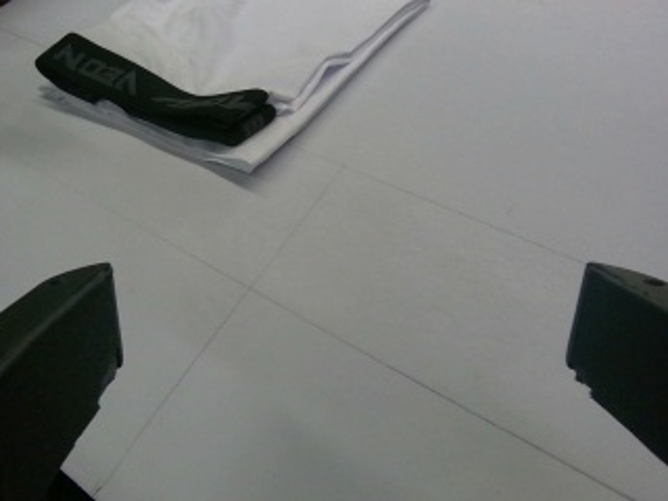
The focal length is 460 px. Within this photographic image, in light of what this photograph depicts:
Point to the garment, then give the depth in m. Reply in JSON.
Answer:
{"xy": [276, 42], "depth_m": 0.318}

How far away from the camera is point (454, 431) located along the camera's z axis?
186 millimetres

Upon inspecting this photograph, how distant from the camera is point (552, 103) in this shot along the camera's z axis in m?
0.289

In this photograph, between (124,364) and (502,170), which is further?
(502,170)

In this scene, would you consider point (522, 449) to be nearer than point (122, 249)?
Yes

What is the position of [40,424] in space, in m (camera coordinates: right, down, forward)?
(-0.042, 0.025, 0.061)

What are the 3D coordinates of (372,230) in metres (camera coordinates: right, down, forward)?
(0.020, -0.010, 0.240)

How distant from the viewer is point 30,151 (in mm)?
278

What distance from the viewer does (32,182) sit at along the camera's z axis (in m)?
0.263

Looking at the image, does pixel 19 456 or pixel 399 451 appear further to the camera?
pixel 399 451

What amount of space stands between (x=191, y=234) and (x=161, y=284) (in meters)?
0.032

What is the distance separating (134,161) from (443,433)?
227 mm

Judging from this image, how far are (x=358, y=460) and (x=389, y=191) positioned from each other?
139mm

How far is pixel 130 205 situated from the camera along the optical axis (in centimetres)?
25.2

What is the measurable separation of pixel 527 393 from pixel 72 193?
0.261 m

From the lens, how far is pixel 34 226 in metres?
0.246

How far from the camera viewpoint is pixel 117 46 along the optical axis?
30.1 centimetres

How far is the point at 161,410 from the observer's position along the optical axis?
0.191 meters
